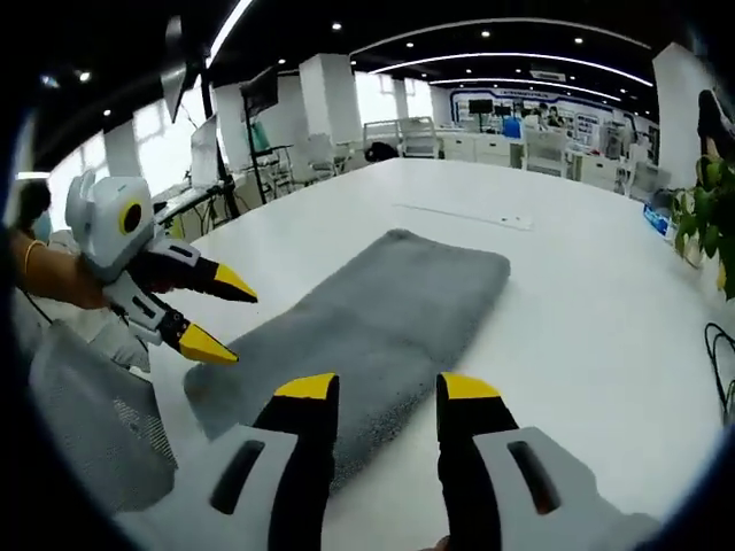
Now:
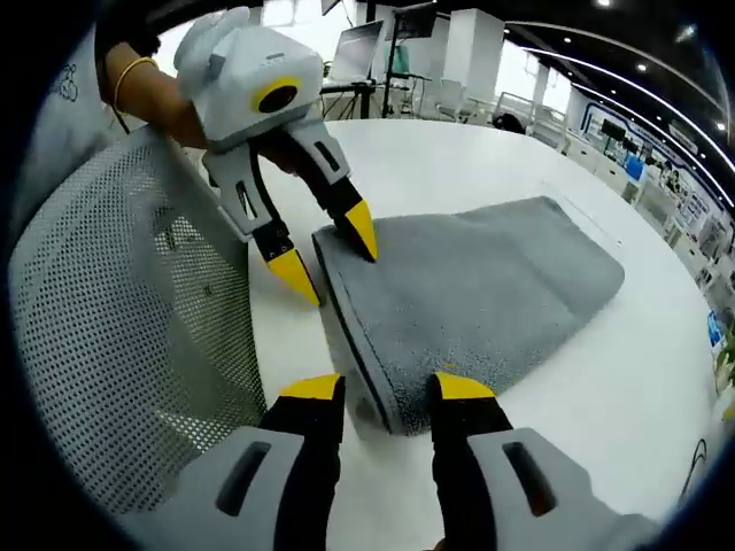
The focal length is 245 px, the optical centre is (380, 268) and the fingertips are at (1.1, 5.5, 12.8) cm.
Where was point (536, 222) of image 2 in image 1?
[382, 266]
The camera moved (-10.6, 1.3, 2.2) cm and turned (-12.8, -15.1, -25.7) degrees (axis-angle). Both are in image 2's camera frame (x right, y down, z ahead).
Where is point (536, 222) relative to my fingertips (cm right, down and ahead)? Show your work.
Match in image 1: (382, 266)
Lens distortion: too large to triangulate
Depth by eye ≈ 26.5 cm
Right of the camera ≈ 20.2 cm
Down from the camera ≈ -6.0 cm
From the fingertips = (right, down, depth) - fingertips = (20.2, -6.0, 26.5) - (1.1, 5.5, 12.8) = (19.1, -11.5, 13.7) cm
Between the fingers? no
